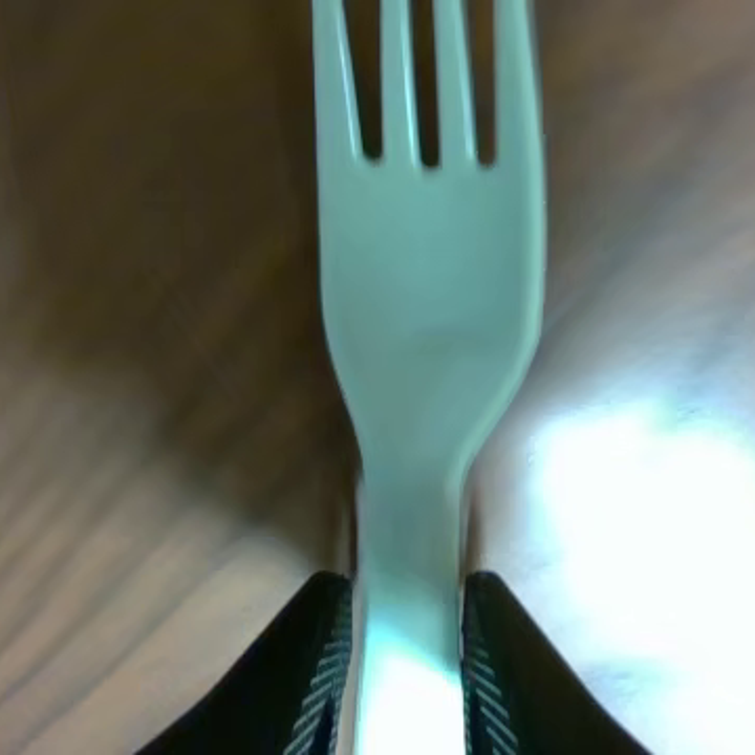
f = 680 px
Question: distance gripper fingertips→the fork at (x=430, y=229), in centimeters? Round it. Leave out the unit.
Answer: 5

